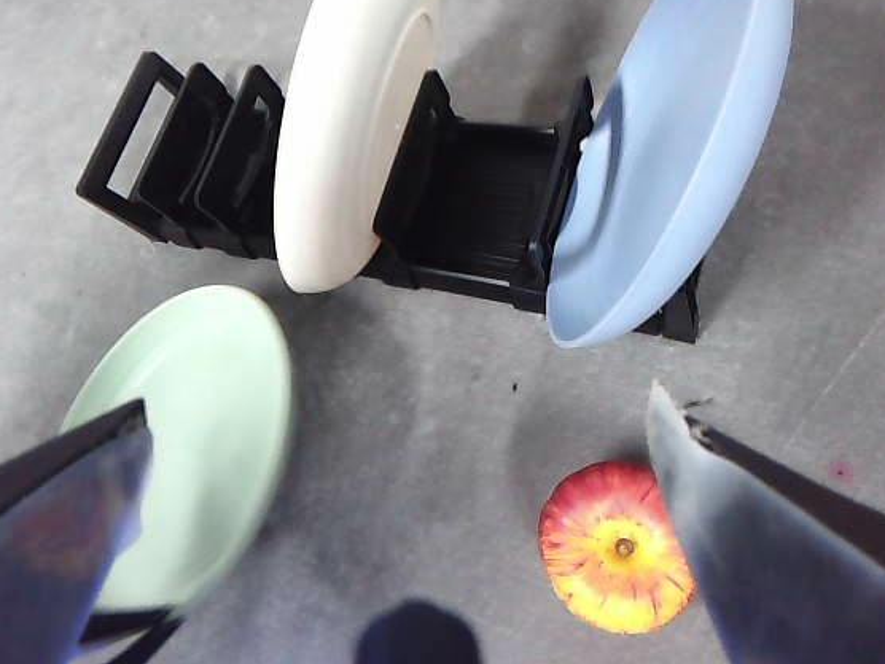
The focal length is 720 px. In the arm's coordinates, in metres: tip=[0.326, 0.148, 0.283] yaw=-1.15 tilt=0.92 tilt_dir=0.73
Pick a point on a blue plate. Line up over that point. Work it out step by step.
Blue plate: pixel (674, 140)
Going straight down, the gripper lands at: (576, 558)
Offset right in the image ≈ 0.069 m
Offset up in the image ≈ 0.185 m
Image right, in the arm's axes = (cos(yaw), sin(yaw)) = (cos(-1.15), sin(-1.15)) = (0.408, -0.913)
Image up, in the arm's axes = (-sin(yaw), cos(yaw)) = (0.913, 0.408)
Move = offset right * image right + offset up * image up = 0.069 * (0.408, -0.913) + 0.185 * (0.913, 0.408) = (0.197, 0.012) m
Goal = tip + move = (0.326, 0.148) + (0.197, 0.012) = (0.523, 0.160) m
Length of the move = sqrt(0.197^2 + 0.012^2) = 0.197 m
Lined up before the move (within 0.02 m)? 0.197 >= 0.02, so no
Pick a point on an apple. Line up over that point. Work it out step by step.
Apple: pixel (616, 546)
Going straight down, the gripper lands at: (576, 558)
Offset right in the image ≈ 0.016 m
Offset up in the image ≈ 0.005 m
Image right, in the arm's axes = (cos(yaw), sin(yaw)) = (cos(-1.15), sin(-1.15)) = (0.408, -0.913)
Image up, in the arm's axes = (-sin(yaw), cos(yaw)) = (0.913, 0.408)
Move = offset right * image right + offset up * image up = 0.016 * (0.408, -0.913) + 0.005 * (0.913, 0.408) = (0.011, -0.013) m
Goal = tip + move = (0.326, 0.148) + (0.011, -0.013) = (0.337, 0.135) m
Length of the move = sqrt(0.011^2 + (-0.013)^2) = 0.017 m
Lined up before the move (within 0.02 m)? 0.017 < 0.02, so yes
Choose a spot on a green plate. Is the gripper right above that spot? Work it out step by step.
Green plate: pixel (196, 429)
Going straight down, the gripper lands at: (576, 558)
Offset right in the image ≈ -0.232 m
Offset up in the image ≈ 0.088 m
Image right, in the arm's axes = (cos(yaw), sin(yaw)) = (cos(-1.15), sin(-1.15)) = (0.408, -0.913)
Image up, in the arm's axes = (-sin(yaw), cos(yaw)) = (0.913, 0.408)
Move = offset right * image right + offset up * image up = -0.232 * (0.408, -0.913) + 0.088 * (0.913, 0.408) = (-0.014, 0.248) m
Goal = tip + move = (0.326, 0.148) + (-0.014, 0.248) = (0.312, 0.396) m
Length of the move = sqrt((-0.014)^2 + 0.248^2) = 0.248 m
Lined up (within 0.02 m)? 0.248 >= 0.02, so no
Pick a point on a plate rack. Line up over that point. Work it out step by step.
Plate rack: pixel (475, 195)
Going straight down, the gripper lands at: (576, 558)
Offset right in the image ≈ -0.048 m
Offset up in the image ≈ 0.222 m
Image right, in the arm's axes = (cos(yaw), sin(yaw)) = (cos(-1.15), sin(-1.15)) = (0.408, -0.913)
Image up, in the arm's axes = (-sin(yaw), cos(yaw)) = (0.913, 0.408)
Move = offset right * image right + offset up * image up = -0.048 * (0.408, -0.913) + 0.222 * (0.913, 0.408) = (0.183, 0.134) m
Goal = tip + move = (0.326, 0.148) + (0.183, 0.134) = (0.509, 0.282) m
Length of the move = sqrt(0.183^2 + 0.134^2) = 0.227 m
Lined up before the move (within 0.02 m)? 0.227 >= 0.02, so no
